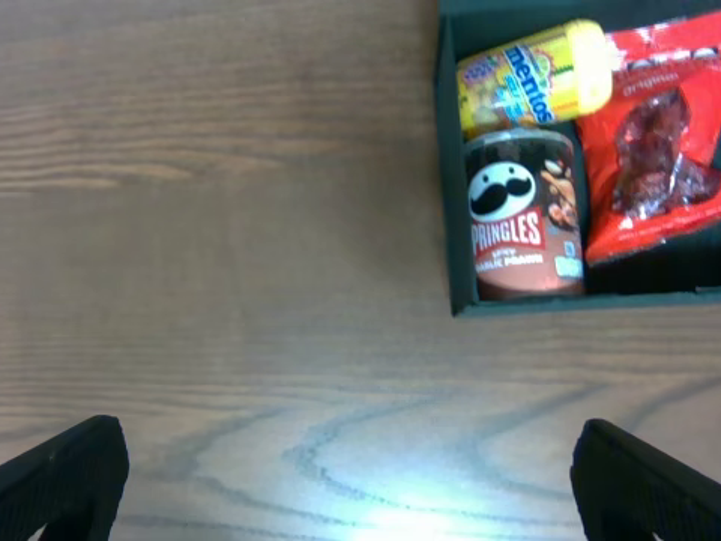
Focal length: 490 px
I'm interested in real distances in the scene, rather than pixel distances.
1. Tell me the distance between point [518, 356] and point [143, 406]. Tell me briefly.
27.2 centimeters or so.
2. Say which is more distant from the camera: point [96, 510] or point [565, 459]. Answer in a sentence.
Point [565, 459] is more distant.
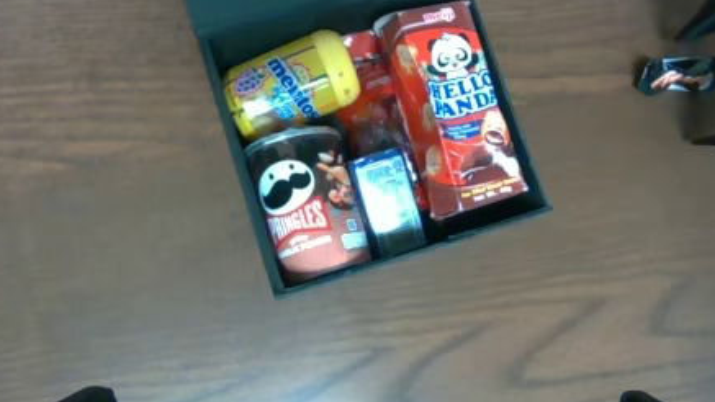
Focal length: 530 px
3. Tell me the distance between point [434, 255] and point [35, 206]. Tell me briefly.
30.6 centimeters or so.
